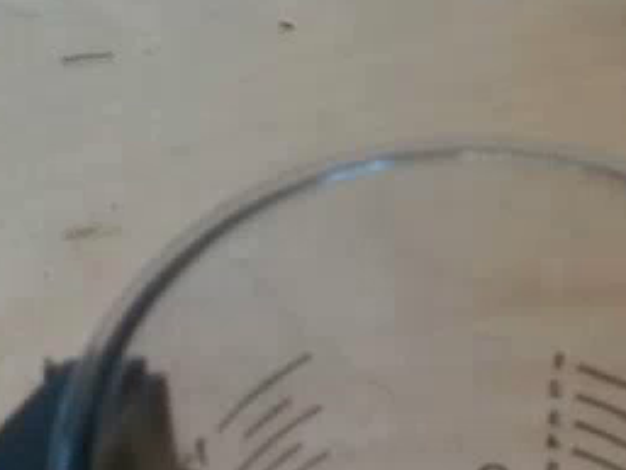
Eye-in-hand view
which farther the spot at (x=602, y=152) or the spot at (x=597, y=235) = the spot at (x=602, y=152)
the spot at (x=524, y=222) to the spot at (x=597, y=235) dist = 0.2 in
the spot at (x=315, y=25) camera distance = 14.4 in
